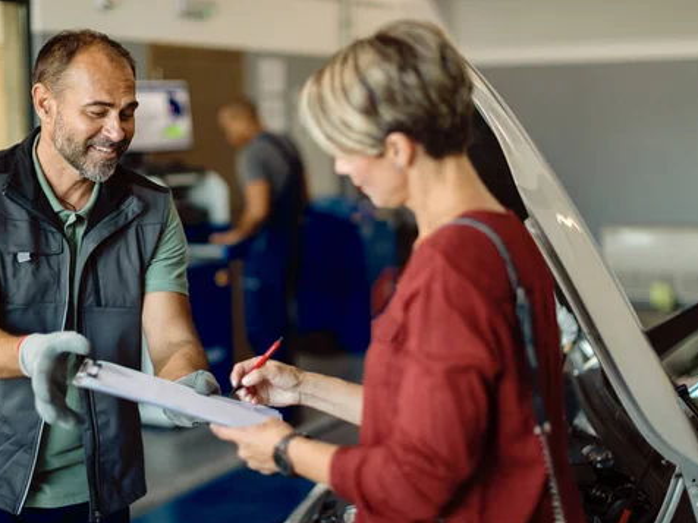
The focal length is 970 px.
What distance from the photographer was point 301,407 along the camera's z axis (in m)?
5.54

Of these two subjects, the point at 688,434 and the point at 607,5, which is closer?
the point at 688,434

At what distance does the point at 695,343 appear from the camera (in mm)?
2619

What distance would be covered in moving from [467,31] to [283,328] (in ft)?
14.2

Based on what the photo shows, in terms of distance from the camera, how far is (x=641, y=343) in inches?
67.2

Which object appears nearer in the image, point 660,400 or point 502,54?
point 660,400

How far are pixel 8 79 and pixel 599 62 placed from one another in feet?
17.7

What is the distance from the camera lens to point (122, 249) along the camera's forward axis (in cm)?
201

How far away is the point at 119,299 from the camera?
203 cm

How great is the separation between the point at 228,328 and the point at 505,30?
15.1 feet

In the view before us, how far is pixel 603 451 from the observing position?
222 cm

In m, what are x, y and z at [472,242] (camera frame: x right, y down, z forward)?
(0.16, -0.03, 1.28)

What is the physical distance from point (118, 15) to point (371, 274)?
8.61ft

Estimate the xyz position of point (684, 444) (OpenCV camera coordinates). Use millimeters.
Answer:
(573, 313, 1662)

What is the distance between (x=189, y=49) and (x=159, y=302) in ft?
14.7

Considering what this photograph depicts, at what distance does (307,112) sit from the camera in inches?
54.3

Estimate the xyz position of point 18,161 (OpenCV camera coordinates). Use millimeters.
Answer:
(-661, -199, 1925)

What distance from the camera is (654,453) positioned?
6.87 feet

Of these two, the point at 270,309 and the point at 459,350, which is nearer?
the point at 459,350

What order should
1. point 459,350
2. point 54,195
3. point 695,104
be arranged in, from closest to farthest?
1. point 459,350
2. point 54,195
3. point 695,104

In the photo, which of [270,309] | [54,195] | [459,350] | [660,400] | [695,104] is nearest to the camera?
[459,350]

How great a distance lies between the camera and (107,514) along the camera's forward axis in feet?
6.59

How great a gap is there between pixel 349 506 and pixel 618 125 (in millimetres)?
6725
